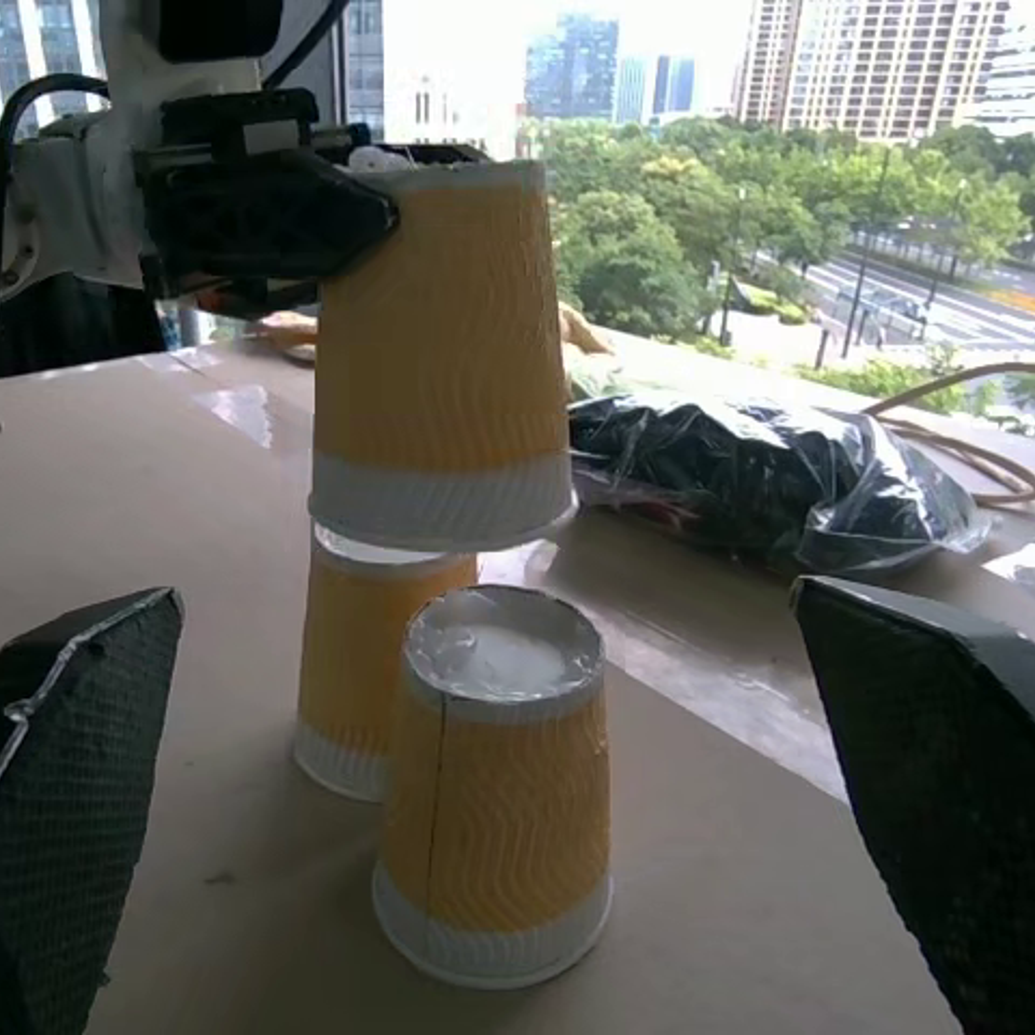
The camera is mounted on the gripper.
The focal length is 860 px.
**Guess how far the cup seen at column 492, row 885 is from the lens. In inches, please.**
8

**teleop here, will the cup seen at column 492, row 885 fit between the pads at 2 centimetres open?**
No.

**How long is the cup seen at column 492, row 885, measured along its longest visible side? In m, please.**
0.10

